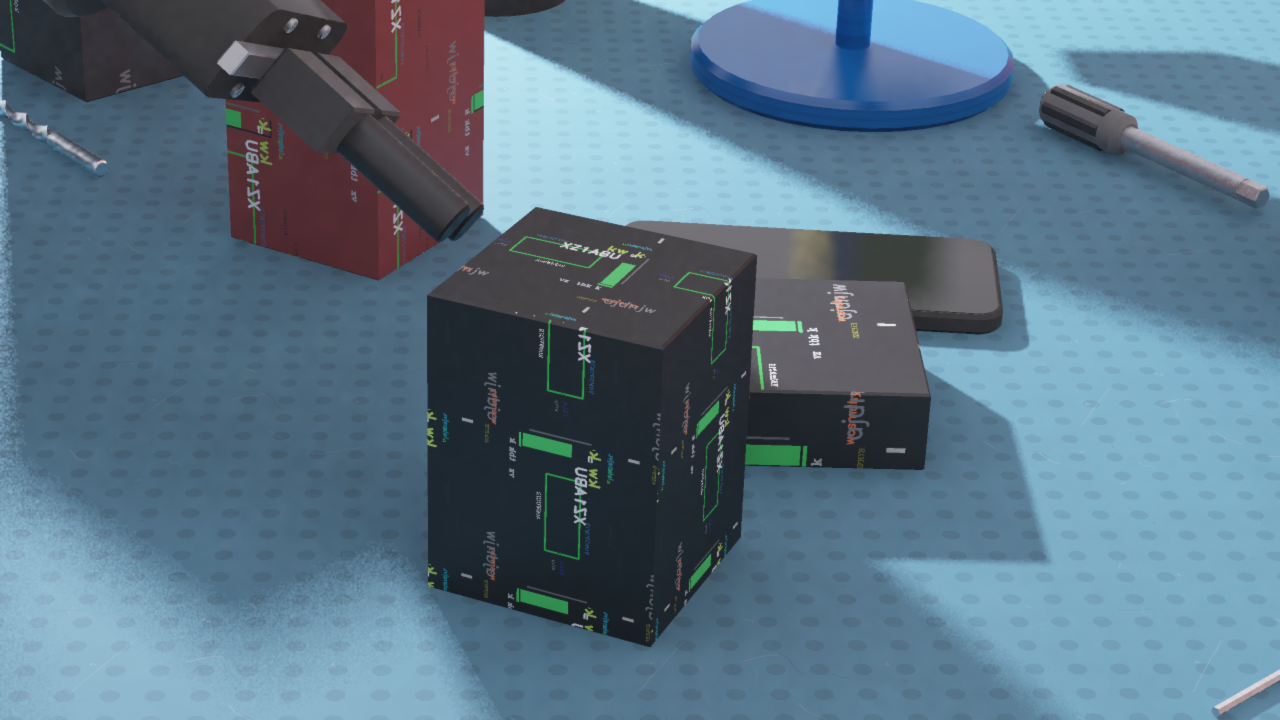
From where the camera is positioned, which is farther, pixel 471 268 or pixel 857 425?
pixel 857 425

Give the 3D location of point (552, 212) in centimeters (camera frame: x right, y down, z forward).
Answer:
(-2.7, -4.5, 80.9)

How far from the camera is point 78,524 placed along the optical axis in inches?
32.58

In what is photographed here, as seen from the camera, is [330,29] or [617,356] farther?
[330,29]

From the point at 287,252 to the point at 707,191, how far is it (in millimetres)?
176

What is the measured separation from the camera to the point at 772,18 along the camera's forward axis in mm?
1217

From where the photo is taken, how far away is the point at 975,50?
118.8 cm

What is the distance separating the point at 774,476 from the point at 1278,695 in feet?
0.60

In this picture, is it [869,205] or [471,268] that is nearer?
[471,268]

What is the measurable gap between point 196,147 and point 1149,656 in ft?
1.61

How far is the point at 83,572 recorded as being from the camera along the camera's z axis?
31.61 inches

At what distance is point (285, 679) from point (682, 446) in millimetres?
131

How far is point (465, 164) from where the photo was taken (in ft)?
3.35

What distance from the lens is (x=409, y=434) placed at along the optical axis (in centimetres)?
88.6

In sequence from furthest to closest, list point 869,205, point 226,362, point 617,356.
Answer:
point 869,205 → point 226,362 → point 617,356

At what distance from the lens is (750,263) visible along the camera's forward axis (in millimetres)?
784

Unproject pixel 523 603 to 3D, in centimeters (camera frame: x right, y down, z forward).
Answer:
(-3.4, 7.2, 78.9)

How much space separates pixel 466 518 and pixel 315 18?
0.16m

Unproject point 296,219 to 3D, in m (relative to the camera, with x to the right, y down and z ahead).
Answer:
(-0.128, -0.053, 0.998)

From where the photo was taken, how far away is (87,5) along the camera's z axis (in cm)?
82.3

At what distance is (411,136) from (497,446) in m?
0.24

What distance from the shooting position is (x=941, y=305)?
0.97 metres

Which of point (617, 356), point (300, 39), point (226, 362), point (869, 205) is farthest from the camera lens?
point (869, 205)
